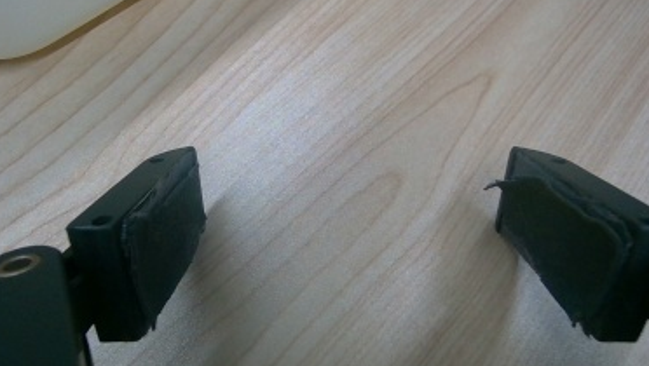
I need to know: is the spot at pixel (x=627, y=361) nearer the camera than the spot at pixel (x=627, y=40) is?
A) Yes B) No
Answer: A
I need to know: is the spot at pixel (x=16, y=16) nearer the camera than the spot at pixel (x=13, y=223) is?
A) No B) Yes
Answer: A
Estimate how far from the lens the spot at pixel (x=253, y=155) is.
A) 19.0 cm B) 11.0 cm
Answer: B
What depth does the camera see the spot at pixel (x=56, y=107) at?
A) 7.1 cm B) 11.6 cm
Answer: B
In this picture, how far from the camera is the spot at pixel (x=529, y=133)?
A) 11.4 cm B) 7.3 cm
Answer: A
For the log: distance between the spot at pixel (x=627, y=361) and the spot at pixel (x=529, y=133)?
A) 1.6 cm B) 6.3 cm C) 2.5 cm D) 3.9 cm
Answer: B
The spot at pixel (x=627, y=40) from the spot at pixel (x=16, y=16), distance?
A) 20.7 cm B) 10.8 cm C) 5.6 cm
Answer: A
